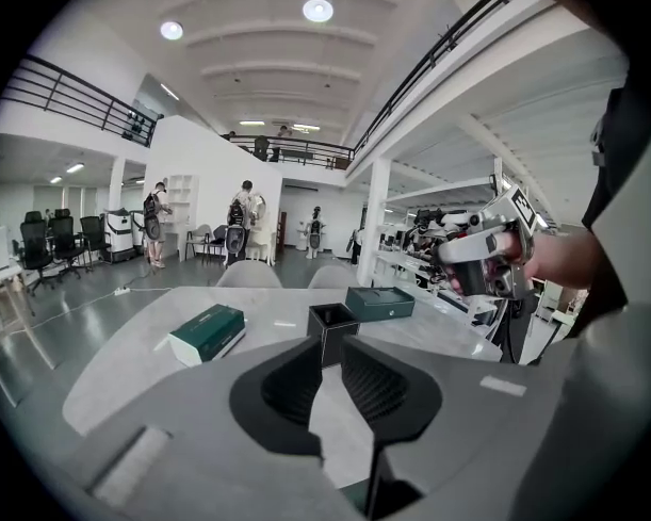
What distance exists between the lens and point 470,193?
43.53 inches

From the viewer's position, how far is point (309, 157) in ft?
15.560

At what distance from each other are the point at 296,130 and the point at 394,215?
19.368 feet

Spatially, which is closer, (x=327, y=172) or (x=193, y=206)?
(x=193, y=206)

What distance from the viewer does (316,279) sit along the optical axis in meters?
1.004

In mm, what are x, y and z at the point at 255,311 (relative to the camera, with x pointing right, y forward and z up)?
(-246, 527, -180)

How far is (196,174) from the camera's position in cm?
292.7

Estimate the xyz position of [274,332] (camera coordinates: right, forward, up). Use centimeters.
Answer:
(-15.0, 43.7, -21.2)

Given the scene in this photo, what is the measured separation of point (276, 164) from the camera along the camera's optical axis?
168.52 inches

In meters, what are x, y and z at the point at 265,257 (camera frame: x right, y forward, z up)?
(-1.316, 3.435, 0.068)

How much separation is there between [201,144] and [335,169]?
148.24 inches

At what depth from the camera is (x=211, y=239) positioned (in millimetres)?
3262

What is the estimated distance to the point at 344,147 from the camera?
15.003ft

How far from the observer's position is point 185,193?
2867 millimetres

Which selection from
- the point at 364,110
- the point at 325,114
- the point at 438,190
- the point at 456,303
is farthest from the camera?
the point at 325,114

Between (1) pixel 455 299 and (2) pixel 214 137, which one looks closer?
(1) pixel 455 299

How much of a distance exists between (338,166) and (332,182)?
27.45 inches

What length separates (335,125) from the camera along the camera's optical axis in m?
5.976

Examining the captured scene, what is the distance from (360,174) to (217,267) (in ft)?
12.748

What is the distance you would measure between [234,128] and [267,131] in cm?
166.6

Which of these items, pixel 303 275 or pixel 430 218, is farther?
pixel 303 275

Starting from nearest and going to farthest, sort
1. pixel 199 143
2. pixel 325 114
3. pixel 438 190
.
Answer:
1. pixel 438 190
2. pixel 199 143
3. pixel 325 114

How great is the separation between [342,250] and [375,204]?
3.306 m
